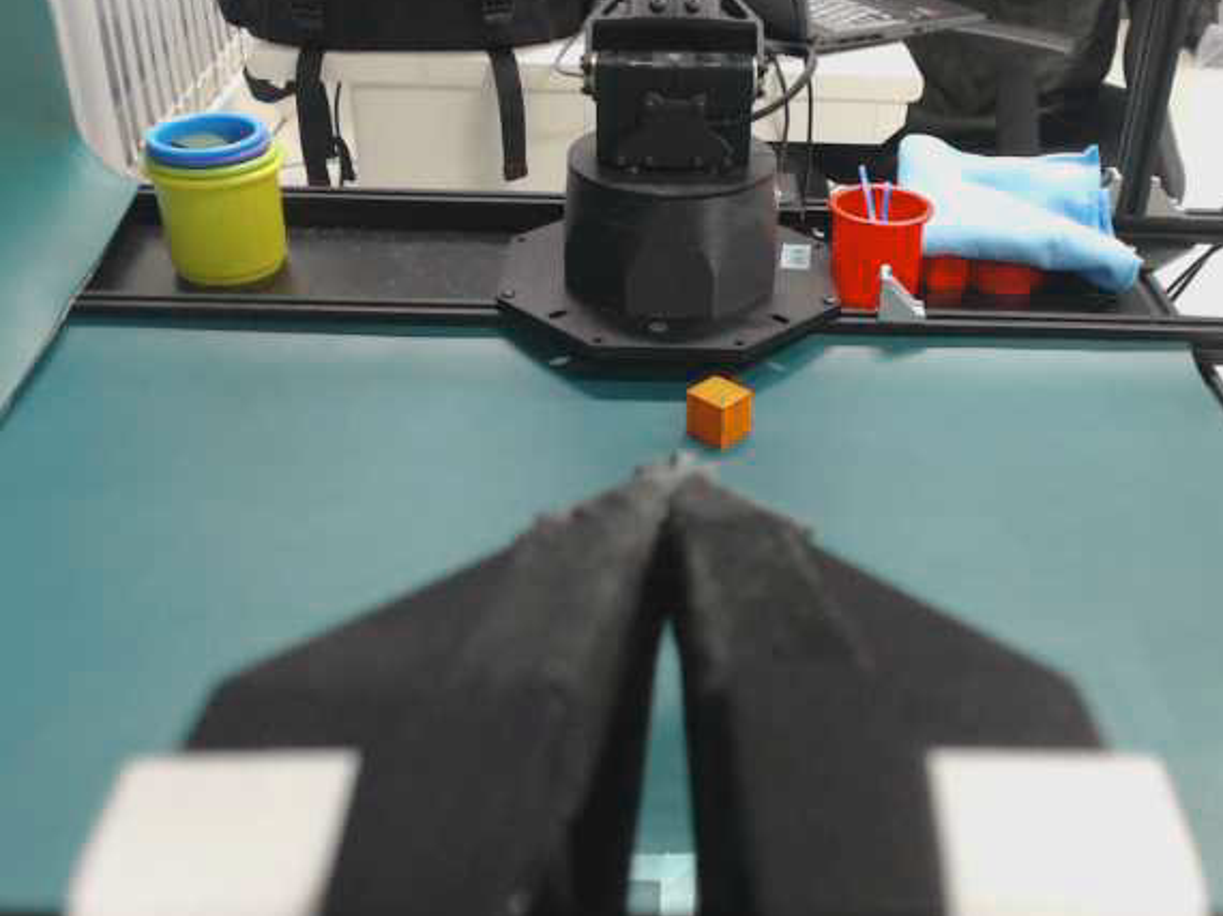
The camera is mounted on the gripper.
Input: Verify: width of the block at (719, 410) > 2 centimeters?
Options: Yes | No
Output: Yes
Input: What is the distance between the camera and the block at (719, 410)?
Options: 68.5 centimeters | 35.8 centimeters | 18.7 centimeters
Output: 68.5 centimeters
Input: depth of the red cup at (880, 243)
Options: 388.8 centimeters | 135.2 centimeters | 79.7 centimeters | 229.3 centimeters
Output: 79.7 centimeters
